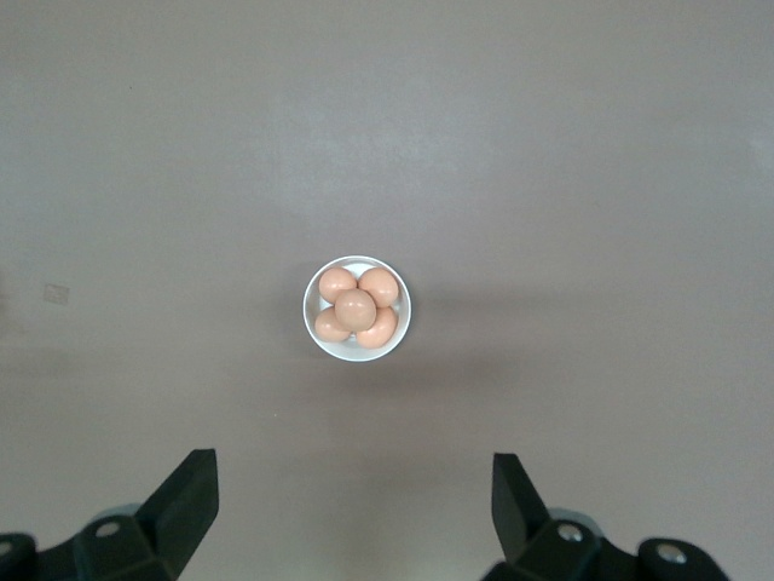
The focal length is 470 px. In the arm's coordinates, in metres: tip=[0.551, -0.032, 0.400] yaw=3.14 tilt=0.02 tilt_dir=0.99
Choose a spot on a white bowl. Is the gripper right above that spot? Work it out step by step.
White bowl: pixel (347, 350)
Going straight down, the gripper lands at: (381, 302)
Gap right in the image ≈ -0.039 m
Gap up in the image ≈ -0.056 m
Image right, in the arm's axes = (cos(yaw), sin(yaw)) = (cos(3.14), sin(3.14)) = (-1.000, 0.002)
Image up, in the arm's axes = (-sin(yaw), cos(yaw)) = (-0.002, -1.000)
Move = gap right × image right + gap up × image up = -0.039 × (-1.000, 0.002) + (-0.056) × (-0.002, -1.000) = (0.039, 0.056) m
New position = tip + move = (0.551, -0.032) + (0.039, 0.056) = (0.590, 0.024) m
Length of the move = √(0.039² + 0.056²) = 0.068 m
Lined up (within 0.02 m)? 0.068 ≥ 0.02, so no
